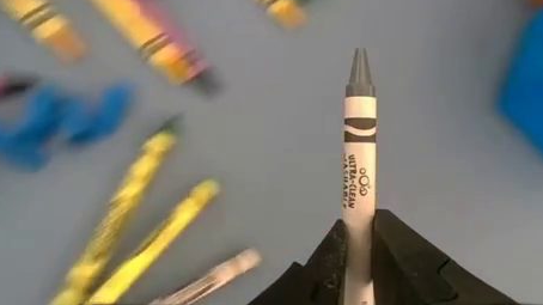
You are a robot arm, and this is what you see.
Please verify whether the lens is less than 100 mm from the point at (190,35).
No
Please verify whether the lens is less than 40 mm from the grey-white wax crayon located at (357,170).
No
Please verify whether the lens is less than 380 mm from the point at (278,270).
Yes
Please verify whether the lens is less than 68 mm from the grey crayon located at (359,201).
No
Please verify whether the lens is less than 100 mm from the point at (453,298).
Yes
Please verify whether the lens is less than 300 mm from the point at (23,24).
Yes
